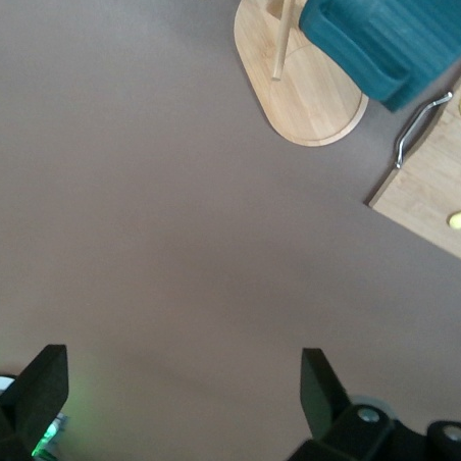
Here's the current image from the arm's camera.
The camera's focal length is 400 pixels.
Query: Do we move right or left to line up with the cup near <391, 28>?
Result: Right
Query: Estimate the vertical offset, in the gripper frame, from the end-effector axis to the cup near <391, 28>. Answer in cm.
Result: 17 cm up
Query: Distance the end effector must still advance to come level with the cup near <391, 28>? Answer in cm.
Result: 10 cm
